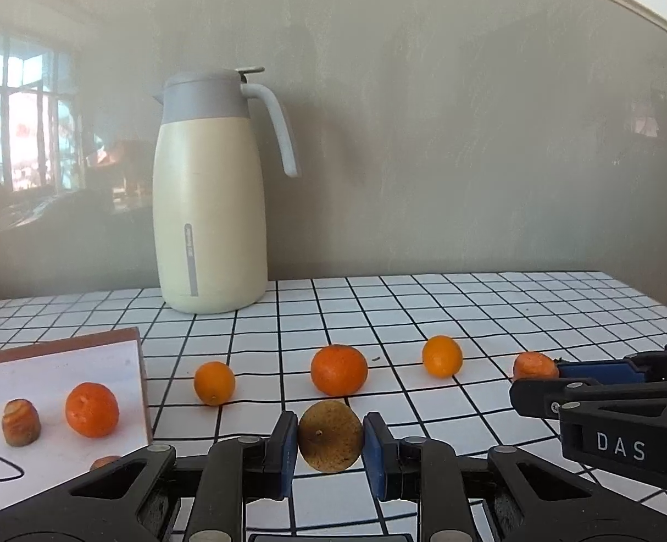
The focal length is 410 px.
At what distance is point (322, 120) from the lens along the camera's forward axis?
1.797ft

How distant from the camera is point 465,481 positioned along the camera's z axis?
3.28 inches

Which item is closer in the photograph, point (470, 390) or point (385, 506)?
point (385, 506)

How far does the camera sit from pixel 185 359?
1.169 ft

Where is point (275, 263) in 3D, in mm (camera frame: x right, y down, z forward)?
(-84, -11, 592)

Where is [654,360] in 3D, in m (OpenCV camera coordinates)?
(0.151, 0.036, 0.147)

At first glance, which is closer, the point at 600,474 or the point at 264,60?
the point at 600,474

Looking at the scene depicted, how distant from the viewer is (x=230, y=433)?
0.843ft

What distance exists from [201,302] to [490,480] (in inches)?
15.83

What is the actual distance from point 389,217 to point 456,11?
0.350 metres

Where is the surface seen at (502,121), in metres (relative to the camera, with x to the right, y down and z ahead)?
(0.263, -0.241, 0.579)

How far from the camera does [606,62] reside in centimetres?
56.3

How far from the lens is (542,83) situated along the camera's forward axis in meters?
0.566

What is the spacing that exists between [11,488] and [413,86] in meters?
0.637

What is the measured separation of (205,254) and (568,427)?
0.386 metres

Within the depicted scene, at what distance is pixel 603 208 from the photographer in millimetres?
643

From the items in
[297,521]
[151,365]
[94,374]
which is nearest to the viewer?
[297,521]

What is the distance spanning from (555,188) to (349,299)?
0.419 meters

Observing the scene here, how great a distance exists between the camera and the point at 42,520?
50mm

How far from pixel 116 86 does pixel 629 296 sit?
0.833m

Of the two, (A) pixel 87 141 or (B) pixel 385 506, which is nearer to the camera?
(B) pixel 385 506

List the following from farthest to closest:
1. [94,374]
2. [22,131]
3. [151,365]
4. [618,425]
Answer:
[22,131]
[151,365]
[94,374]
[618,425]

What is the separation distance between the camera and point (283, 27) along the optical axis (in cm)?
50.2
